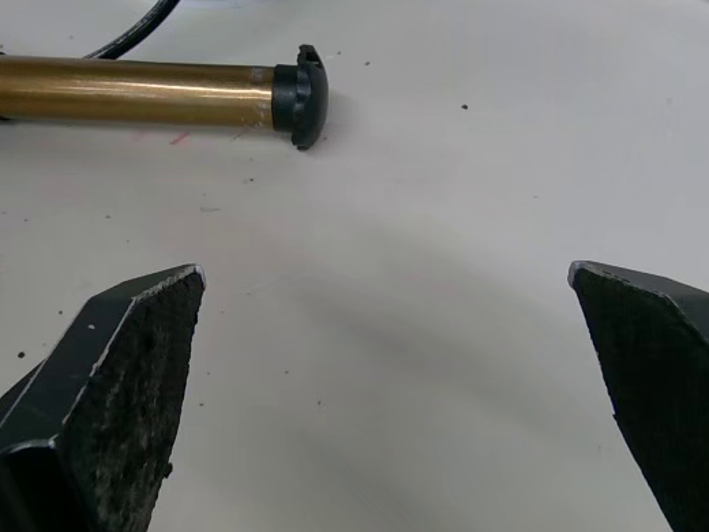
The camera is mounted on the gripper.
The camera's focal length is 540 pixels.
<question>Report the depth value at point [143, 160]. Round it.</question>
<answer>Somewhere near 24 cm.</answer>
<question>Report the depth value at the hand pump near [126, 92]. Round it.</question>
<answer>Somewhere near 23 cm.</answer>
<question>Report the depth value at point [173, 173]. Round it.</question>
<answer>Somewhere near 23 cm.</answer>
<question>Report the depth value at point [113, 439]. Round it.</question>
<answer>Somewhere near 6 cm.</answer>
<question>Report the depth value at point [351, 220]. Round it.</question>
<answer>Somewhere near 22 cm.</answer>
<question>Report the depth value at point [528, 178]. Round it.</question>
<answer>Somewhere near 25 cm.</answer>
